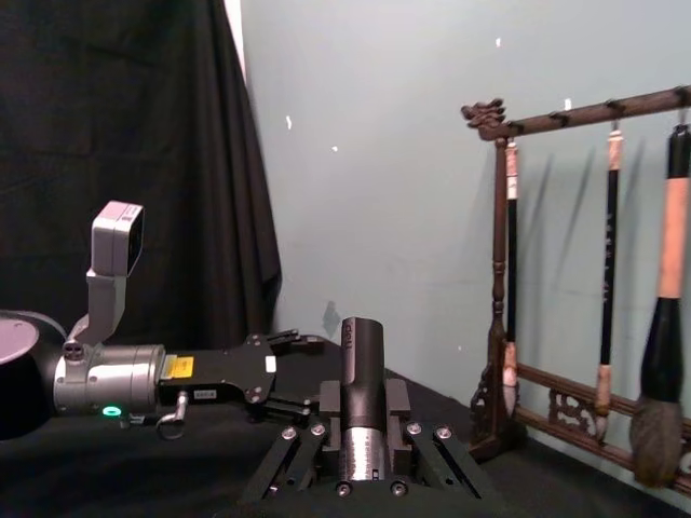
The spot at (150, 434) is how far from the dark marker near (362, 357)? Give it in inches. Around 17.7 inches, point to point.
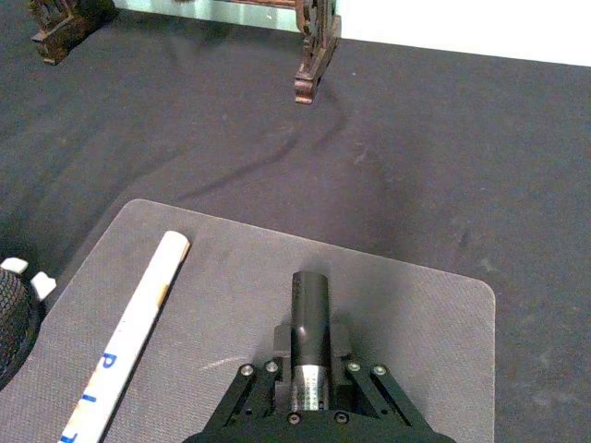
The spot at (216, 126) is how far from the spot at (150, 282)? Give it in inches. Around 5.3 inches, point to point.
